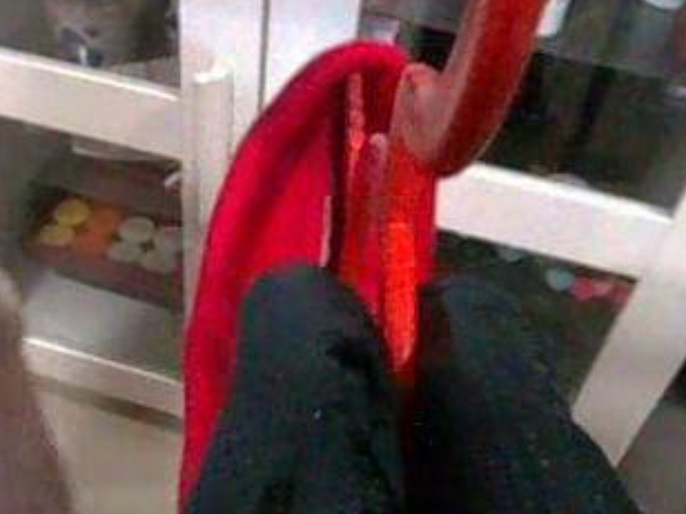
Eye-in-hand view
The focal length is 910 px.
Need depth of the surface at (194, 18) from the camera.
56.3 centimeters

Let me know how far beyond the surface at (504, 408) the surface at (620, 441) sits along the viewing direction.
68.5 centimeters

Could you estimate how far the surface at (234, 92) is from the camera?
59.3 centimeters

